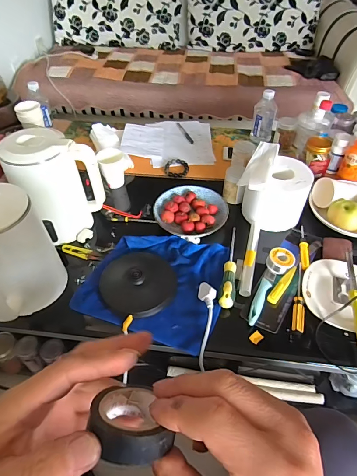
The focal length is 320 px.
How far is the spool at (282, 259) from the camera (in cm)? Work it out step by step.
Opposite edges: (265, 261), (295, 261)
Actual size across the view ~ 6.5 cm
Size in pixels = 295 - 265 = 30 px
Depth = focal length * actual size / size in pixels = 320 * 6.5 / 30 = 69.3 cm
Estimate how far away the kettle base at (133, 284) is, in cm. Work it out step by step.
Opposite edges: (98, 283), (177, 283)
Actual size across the view ~ 16.4 cm
Size in pixels = 177 - 98 = 79 px
Depth = focal length * actual size / size in pixels = 320 * 16.4 / 79 = 66.4 cm
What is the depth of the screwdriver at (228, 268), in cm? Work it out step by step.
Opposite edges: (235, 227), (222, 308)
Actual size across the view ~ 17.8 cm
Size in pixels = sqrt((235 - 222)**2 + (308 - 227)**2) = 82 px
Depth = focal length * actual size / size in pixels = 320 * 17.8 / 82 = 69.5 cm
